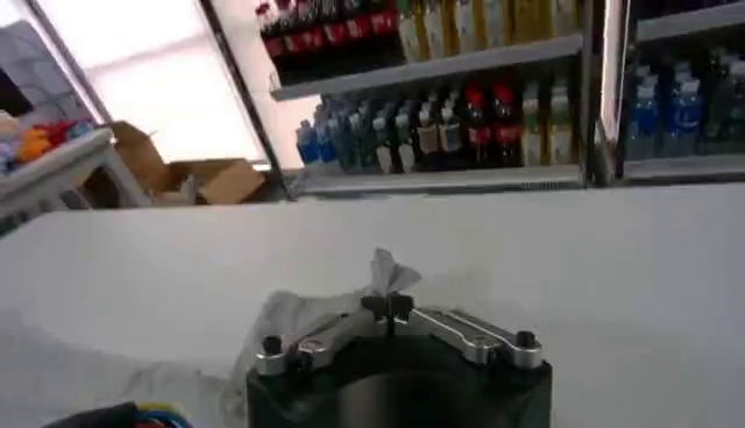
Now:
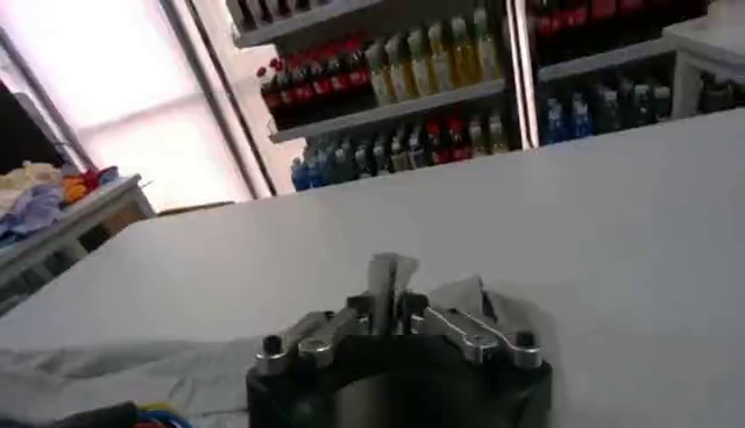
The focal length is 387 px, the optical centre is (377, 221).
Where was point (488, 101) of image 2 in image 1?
[553, 64]
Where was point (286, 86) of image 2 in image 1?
[291, 29]
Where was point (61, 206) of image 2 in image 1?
[8, 166]
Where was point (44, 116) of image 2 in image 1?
[51, 51]
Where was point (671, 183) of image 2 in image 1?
out of view
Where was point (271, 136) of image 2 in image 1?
[274, 92]
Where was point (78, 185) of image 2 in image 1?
[41, 139]
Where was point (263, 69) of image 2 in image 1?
[266, 5]
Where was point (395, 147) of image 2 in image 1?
[423, 117]
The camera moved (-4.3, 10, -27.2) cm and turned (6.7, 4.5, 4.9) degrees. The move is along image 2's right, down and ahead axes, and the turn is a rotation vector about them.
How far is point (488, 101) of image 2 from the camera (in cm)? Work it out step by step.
Match in image 1: (553, 64)
Lens distortion: small
With the camera's turn undone = (553, 64) rotated by (-6.7, -4.5, -4.9) degrees = (500, 106)
Shift in x = 500 - 488 = 12 px
Pixels from centre = 500 - 377 = 123 px
Depth = (focal length * move right - pixels from centre * move ahead) / shift = (387 * (-4.3) - 123 * (-27.2)) / 12 = (-1664.1 - (-3345.6)) / 12 = 1681.5 / 12 = 140.1 cm
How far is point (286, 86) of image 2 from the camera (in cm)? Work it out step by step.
Match in image 1: (291, 29)
Lens distortion: small
With the camera's turn undone = (291, 29) rotated by (-6.7, -4.5, -4.9) degrees = (250, 88)
Shift in x = 250 - 286 = -36 px
Pixels from centre = 250 - 377 = -127 px
Depth = (focal length * move right - pixels from centre * move ahead) / shift = (387 * (-4.3) - (-127) * (-27.2)) / (-36) = (-1664.1 - 3454.4) / (-36) = -5118.5 / (-36) = 142.2 cm
